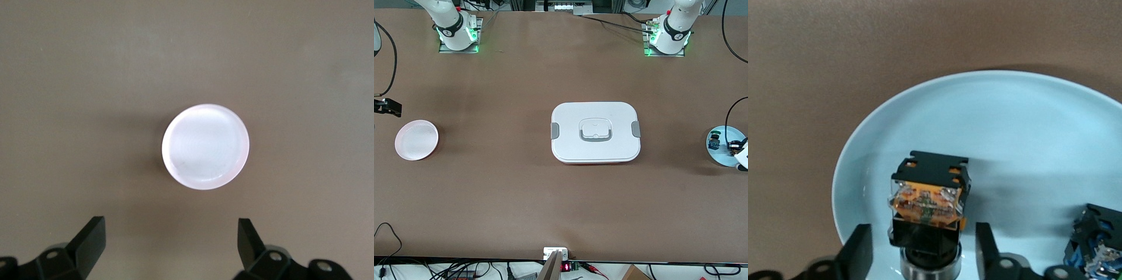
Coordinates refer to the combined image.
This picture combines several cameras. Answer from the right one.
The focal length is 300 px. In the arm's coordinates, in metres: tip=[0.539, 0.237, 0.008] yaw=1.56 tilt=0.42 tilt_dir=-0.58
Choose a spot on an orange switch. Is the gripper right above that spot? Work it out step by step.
Orange switch: at (928, 203)
Going straight down, the gripper lands at: (924, 238)
Offset right in the image ≈ 0.008 m
Offset up in the image ≈ 0.035 m
Image right, in the arm's axes = (cos(yaw), sin(yaw)) = (cos(1.56), sin(1.56)) = (0.011, 1.000)
Image up, in the arm's axes = (-sin(yaw), cos(yaw)) = (-1.000, 0.011)
Move = offset right · image right + offset up · image up = 0.008 · (0.011, 1.000) + 0.035 · (-1.000, 0.011) = (-0.035, 0.008) m
Goal = tip + move = (0.539, 0.237) + (-0.035, 0.008) = (0.504, 0.245) m
Length of the move = √((-0.035)² + 0.008²) = 0.036 m
Lined up (within 0.02 m)? 0.036 ≥ 0.02, so no
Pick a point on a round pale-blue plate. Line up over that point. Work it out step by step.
Round pale-blue plate: at (1017, 132)
Going straight down, the gripper lands at: (924, 238)
Offset right in the image ≈ 0.045 m
Offset up in the image ≈ 0.063 m
Image right, in the arm's axes = (cos(yaw), sin(yaw)) = (cos(1.56), sin(1.56)) = (0.011, 1.000)
Image up, in the arm's axes = (-sin(yaw), cos(yaw)) = (-1.000, 0.011)
Move = offset right · image right + offset up · image up = 0.045 · (0.011, 1.000) + 0.063 · (-1.000, 0.011) = (-0.063, 0.046) m
Goal = tip + move = (0.539, 0.237) + (-0.063, 0.046) = (0.476, 0.283) m
Length of the move = √((-0.063)² + 0.046²) = 0.078 m
Lined up before moving (within 0.02 m)? 0.078 ≥ 0.02, so no
